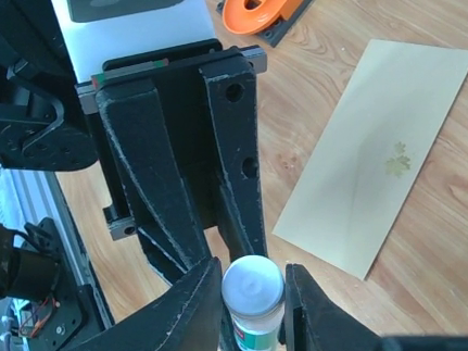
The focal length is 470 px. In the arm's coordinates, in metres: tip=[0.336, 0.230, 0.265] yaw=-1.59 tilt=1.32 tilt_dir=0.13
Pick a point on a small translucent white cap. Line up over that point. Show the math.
Small translucent white cap: pixel (251, 285)
Where the gripper would land: (252, 271)
Error right in the image ~ 0.003 m
Error up in the image ~ -0.006 m
Image right, in the arm's axes = (cos(yaw), sin(yaw)) = (cos(-1.59), sin(-1.59)) = (-0.019, -1.000)
Image up, in the arm's axes = (-sin(yaw), cos(yaw)) = (1.000, -0.019)
Move = error right * image right + error up * image up = 0.003 * (-0.019, -1.000) + (-0.006) * (1.000, -0.019) = (-0.006, -0.003) m
New position = tip + move = (0.336, 0.230) + (-0.006, -0.003) = (0.330, 0.227) m
Distance to move = sqrt((-0.006)**2 + (-0.003)**2) = 0.007 m
Lined up before moving (within 0.02 m)? 0.007 < 0.02, so yes
